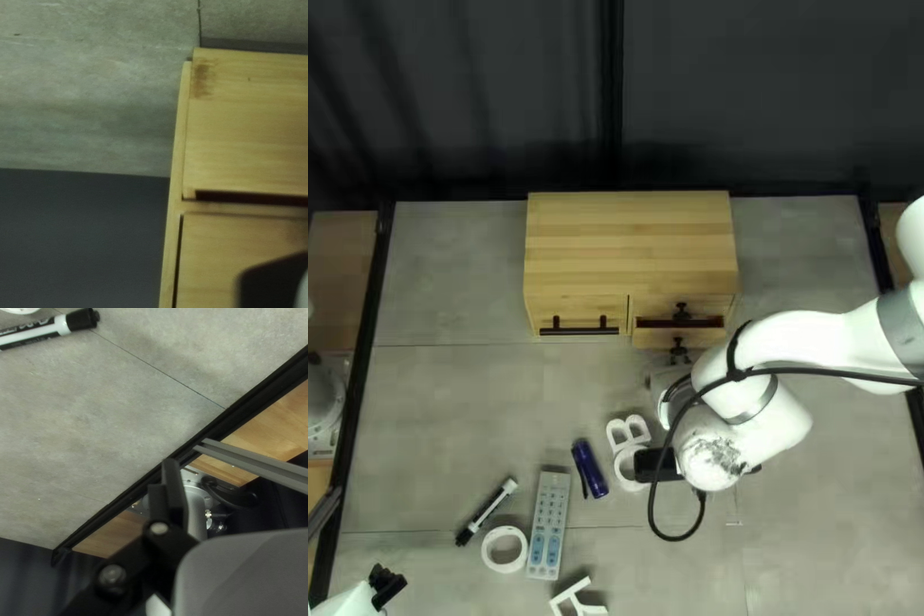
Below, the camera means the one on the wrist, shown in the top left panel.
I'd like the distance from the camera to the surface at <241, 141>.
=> 8.5 in
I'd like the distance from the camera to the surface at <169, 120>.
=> 14.2 in
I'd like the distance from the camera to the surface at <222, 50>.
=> 9.1 in
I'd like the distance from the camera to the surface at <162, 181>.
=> 22.0 in
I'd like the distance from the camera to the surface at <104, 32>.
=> 9.5 in
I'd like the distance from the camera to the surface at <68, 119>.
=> 15.0 in
